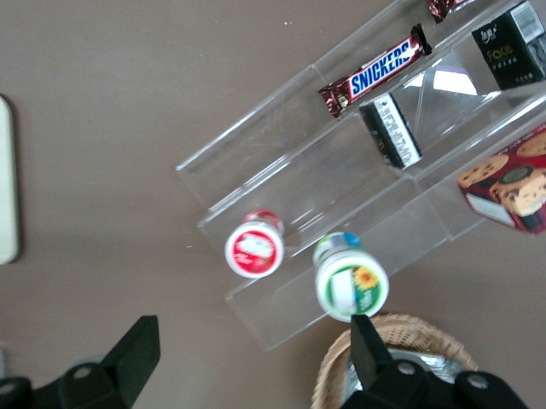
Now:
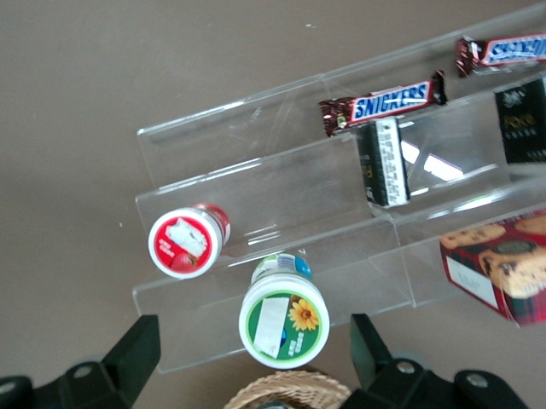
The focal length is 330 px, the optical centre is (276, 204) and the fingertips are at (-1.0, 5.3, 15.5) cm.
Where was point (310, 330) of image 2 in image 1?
[372, 287]
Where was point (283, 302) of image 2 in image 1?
[346, 274]
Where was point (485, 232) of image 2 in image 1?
[492, 164]
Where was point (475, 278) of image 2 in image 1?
[492, 206]
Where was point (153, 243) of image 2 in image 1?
[231, 258]
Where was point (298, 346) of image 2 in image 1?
[367, 301]
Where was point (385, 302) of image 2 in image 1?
[426, 245]
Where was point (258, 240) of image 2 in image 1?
[307, 226]
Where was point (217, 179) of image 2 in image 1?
[257, 188]
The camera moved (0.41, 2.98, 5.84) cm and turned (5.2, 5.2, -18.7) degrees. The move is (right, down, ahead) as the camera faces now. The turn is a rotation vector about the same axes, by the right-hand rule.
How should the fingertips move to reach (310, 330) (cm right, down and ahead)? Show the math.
Match in image 1: (372, 287)
Lens distortion: small
Corrected for the turn = (372, 287) rotated by (-5.2, -5.2, 18.7) degrees = (307, 340)
Shift in y = 340 - 330 = 10 px
Pixels from centre = 340 - 204 = 136 px
Depth = (focal length × move down - pixels from centre × move ahead) / shift = (330 × 2.98 - 136 × 5.84) / 10 = (983.4 - 794.24) / 10 = 189.16 / 10 = 18.9 cm
Right of the camera = (x - centre x) × depth / focal length = (310 - 276) × 18.9 / 330 = 1.9 cm
Down from the camera = (y - centre y) × depth / focal length = (330 - 204) × 18.9 / 330 = 7.2 cm
Offset = (right, down, depth) - fingertips = (1.9, 7.2, 18.9) - (-1.0, 5.3, 15.5) = (2.9, 1.9, 3.4) cm
Would the fingertips close on that exact spot? no
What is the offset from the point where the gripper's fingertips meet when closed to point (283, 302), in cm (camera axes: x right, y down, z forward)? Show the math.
Match in image 1: (346, 274)
Lens distortion: small
Corrected for the turn = (346, 274) rotated by (-5.2, -5.2, 18.7) degrees = (286, 319)
Shift in y = 319 - 302 = 17 px
Pixels from centre = 319 - 204 = 115 px
Depth = (focal length × move down - pixels from centre × move ahead) / shift = (330 × 2.98 - 115 × 5.84) / 17 = (983.4 - 671.6) / 17 = 311.8 / 17 = 18.3 cm
Right of the camera = (x - centre x) × depth / focal length = (283 - 276) × 18.3 / 330 = 0.4 cm
Down from the camera = (y - centre y) × depth / focal length = (302 - 204) × 18.3 / 330 = 5.4 cm
Offset = (right, down, depth) - fingertips = (0.4, 5.4, 18.3) - (-1.0, 5.3, 15.5) = (1.4, 0.1, 2.8) cm
Would the fingertips close on that exact spot? no
